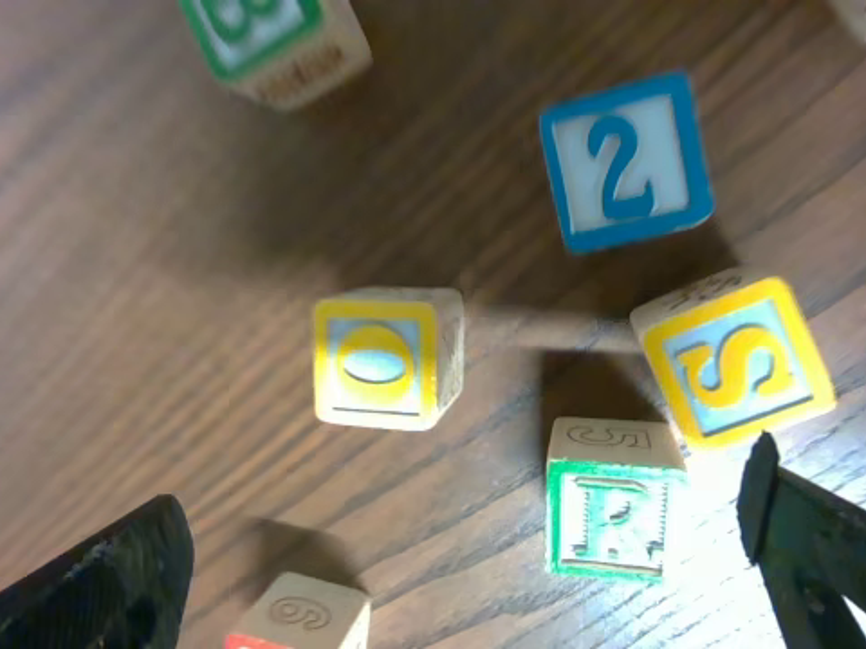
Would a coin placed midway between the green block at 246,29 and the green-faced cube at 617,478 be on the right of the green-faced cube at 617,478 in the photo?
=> No
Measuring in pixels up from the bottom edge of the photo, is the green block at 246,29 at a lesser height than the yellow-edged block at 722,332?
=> No
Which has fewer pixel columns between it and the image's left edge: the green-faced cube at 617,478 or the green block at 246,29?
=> The green block
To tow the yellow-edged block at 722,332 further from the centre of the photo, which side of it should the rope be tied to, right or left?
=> Right
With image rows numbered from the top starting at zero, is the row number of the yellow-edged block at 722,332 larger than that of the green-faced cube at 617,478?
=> No
